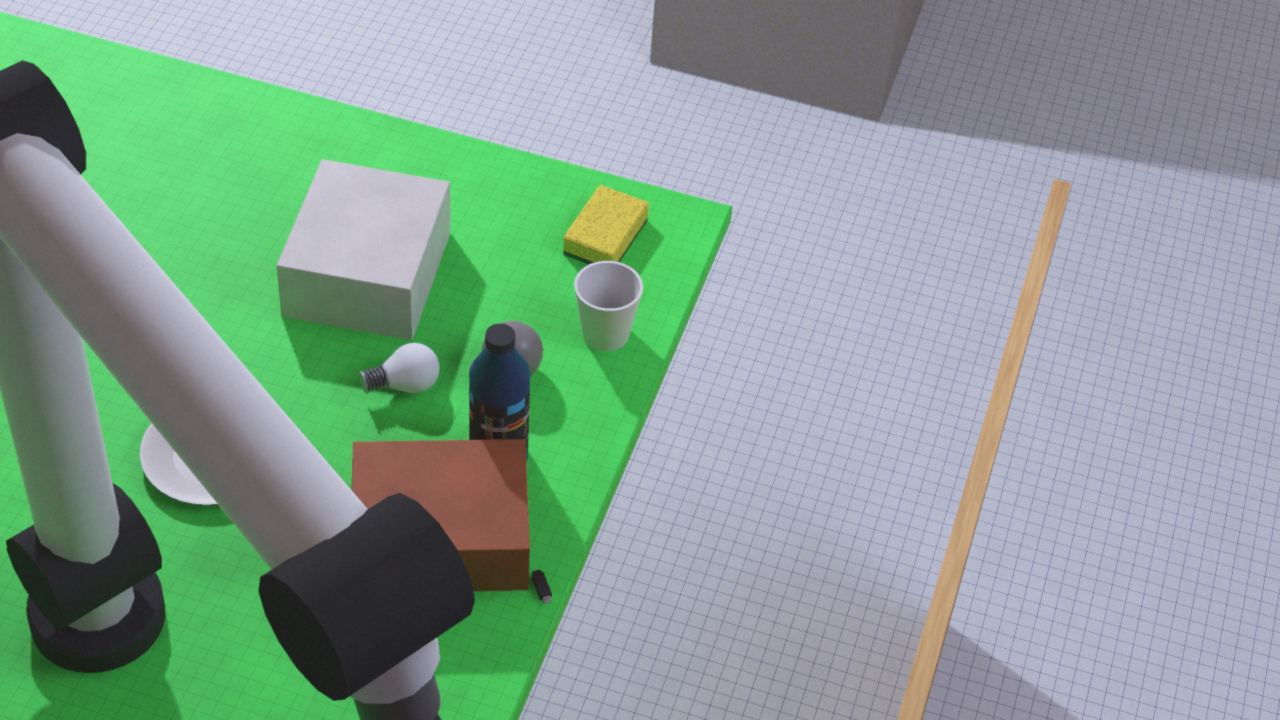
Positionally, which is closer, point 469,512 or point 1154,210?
point 469,512

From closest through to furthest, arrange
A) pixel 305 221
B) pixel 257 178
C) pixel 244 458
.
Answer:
1. pixel 244 458
2. pixel 305 221
3. pixel 257 178

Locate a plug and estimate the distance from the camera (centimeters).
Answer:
(541, 586), 223.3 centimeters

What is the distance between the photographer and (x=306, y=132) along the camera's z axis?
266.5 centimetres

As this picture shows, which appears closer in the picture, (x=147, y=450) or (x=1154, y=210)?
(x=147, y=450)

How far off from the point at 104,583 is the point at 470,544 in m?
0.352

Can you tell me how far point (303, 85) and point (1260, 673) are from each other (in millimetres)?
1814

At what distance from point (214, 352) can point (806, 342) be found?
1.925 meters

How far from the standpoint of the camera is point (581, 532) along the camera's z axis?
2.291 metres

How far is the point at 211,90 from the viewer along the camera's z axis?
8.876 feet

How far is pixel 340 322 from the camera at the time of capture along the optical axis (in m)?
2.454

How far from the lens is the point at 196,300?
2.475 metres

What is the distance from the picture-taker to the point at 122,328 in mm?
1587

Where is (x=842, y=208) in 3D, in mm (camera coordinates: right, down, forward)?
(330, -247, 3621)

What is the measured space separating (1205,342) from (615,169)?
983 mm

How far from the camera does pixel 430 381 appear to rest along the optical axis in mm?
2378

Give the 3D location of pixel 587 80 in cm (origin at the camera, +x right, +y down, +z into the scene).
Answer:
(-9.0, -47.7, 379.4)

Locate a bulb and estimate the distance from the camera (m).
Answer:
(404, 371), 2.365 m

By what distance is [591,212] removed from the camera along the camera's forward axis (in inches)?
100.75
